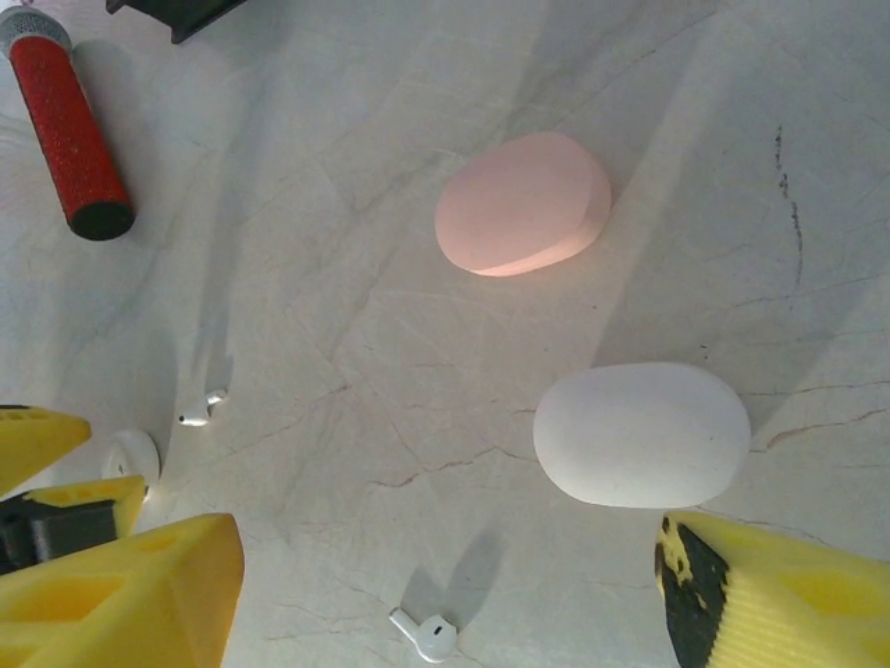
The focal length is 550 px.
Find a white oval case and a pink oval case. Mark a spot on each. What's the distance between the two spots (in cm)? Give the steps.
White oval case: at (643, 433), depth ≈ 15.0 cm
Pink oval case: at (524, 205), depth ≈ 17.5 cm
Difference across the image ≈ 7.4 cm
Depth difference = 17.5 - 15.0 = 2.5 cm
Total distance = √(difference across the image² + depth difference²) = √(7.4² + 2.5²) = 7.8 cm
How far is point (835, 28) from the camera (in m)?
0.15
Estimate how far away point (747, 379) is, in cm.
15.9
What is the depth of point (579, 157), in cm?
16.6
